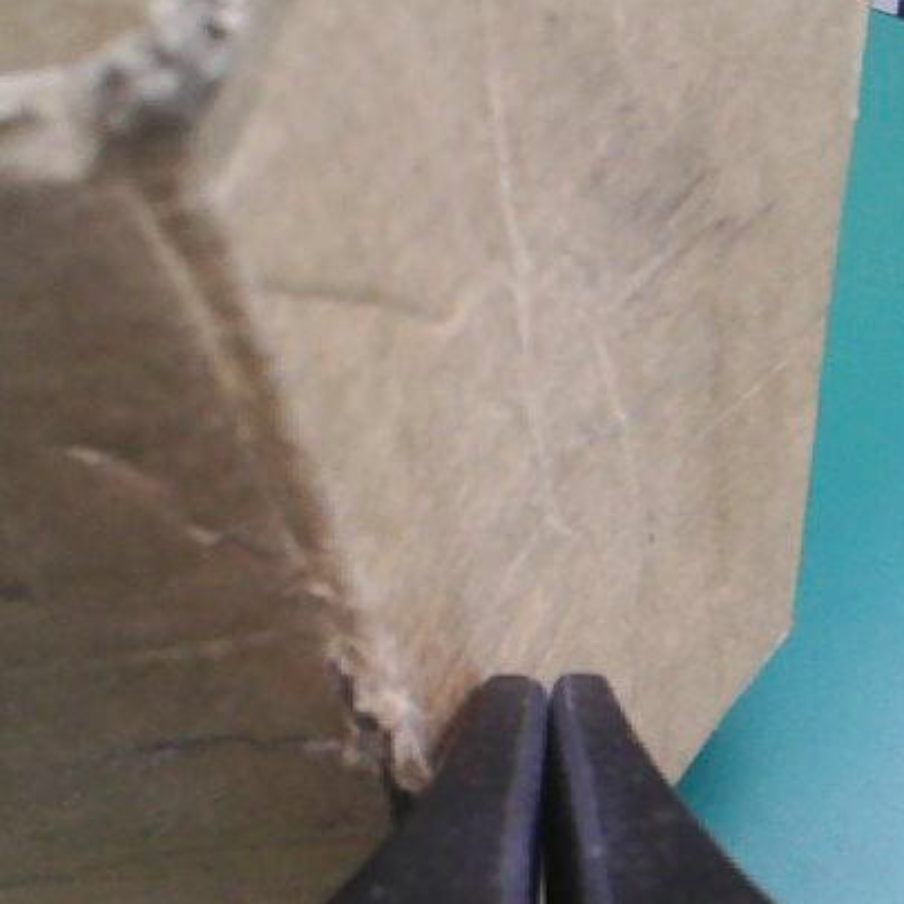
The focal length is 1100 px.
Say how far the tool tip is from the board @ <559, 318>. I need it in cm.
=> about 4.8 cm
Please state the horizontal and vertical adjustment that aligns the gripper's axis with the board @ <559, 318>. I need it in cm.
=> right: 0.1 cm and up: 4.6 cm
